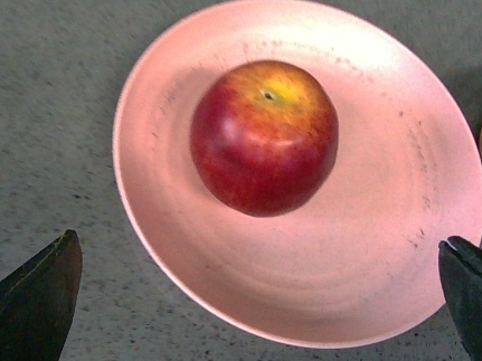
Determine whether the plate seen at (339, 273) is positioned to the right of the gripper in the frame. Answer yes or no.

Yes.

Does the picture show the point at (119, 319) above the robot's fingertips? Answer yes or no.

No.

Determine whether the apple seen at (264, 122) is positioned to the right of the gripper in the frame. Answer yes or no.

Yes.

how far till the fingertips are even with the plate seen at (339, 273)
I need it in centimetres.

11.0 centimetres.

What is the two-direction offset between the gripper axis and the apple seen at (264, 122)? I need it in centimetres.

Right 1.4 centimetres; down 2.1 centimetres.

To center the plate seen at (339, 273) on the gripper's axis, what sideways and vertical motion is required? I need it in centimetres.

Right 6.3 centimetres; down 11.7 centimetres.

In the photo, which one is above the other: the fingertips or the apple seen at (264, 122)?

The apple seen at (264, 122).

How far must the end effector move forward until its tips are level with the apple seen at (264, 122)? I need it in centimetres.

11.1 centimetres.

